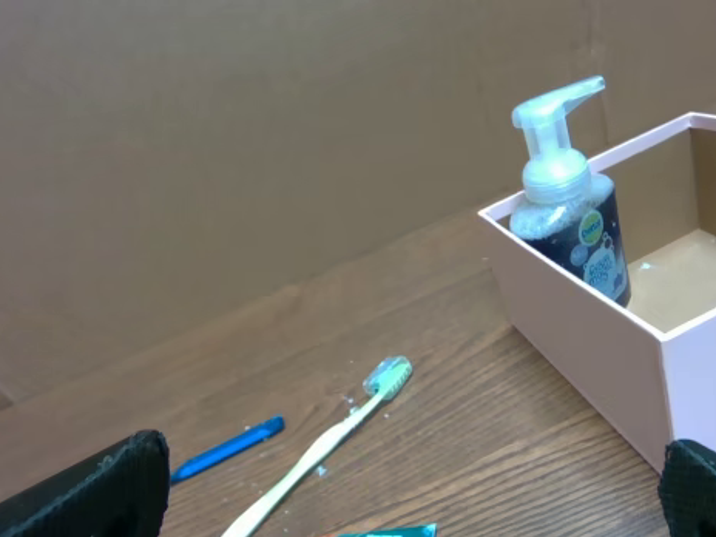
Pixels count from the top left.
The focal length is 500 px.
[request] does the gripper need to shift left to line up with the green toothbrush at (385, 380)
A) Yes
B) No
[reply] A
[request] Along the direction of approach, how far does the green toothbrush at (385, 380) lie ahead of the tips?
A) 0.088 m
B) 0.054 m
C) 0.146 m
D) 0.240 m
[reply] D
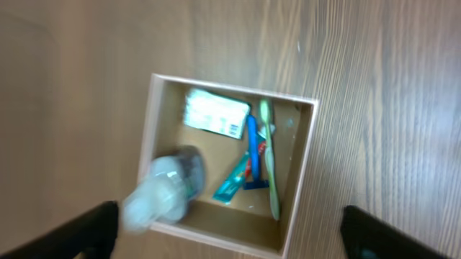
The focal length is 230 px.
[request] does the gripper need to shift left to line up with the green toothbrush at (264, 106)
A) Yes
B) No
[reply] B
[request] Along the direction of approach, how far does the green toothbrush at (264, 106) lie ahead of the tips?
A) 0.237 m
B) 0.481 m
C) 0.338 m
[reply] A
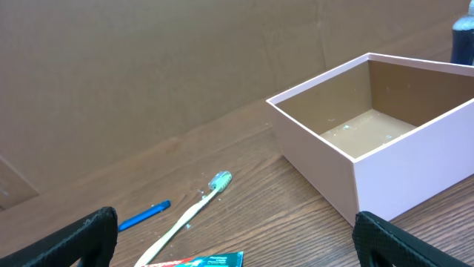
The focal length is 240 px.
[request] does the gripper need to shift left to line up with the green toothbrush at (219, 182)
A) Yes
B) No
[reply] A
[request] Along the direction of approach, how far does the green toothbrush at (219, 182) lie ahead of the tips?
A) 0.785 m
B) 0.434 m
C) 0.132 m
D) 0.240 m
[reply] D
